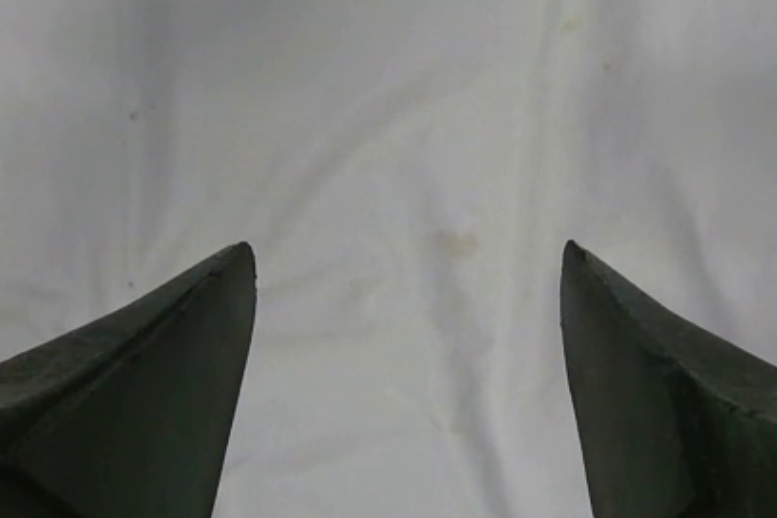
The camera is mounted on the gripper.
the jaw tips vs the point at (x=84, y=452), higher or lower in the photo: higher
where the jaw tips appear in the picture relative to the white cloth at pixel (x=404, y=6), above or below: below
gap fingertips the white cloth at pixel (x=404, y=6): 6.5 in
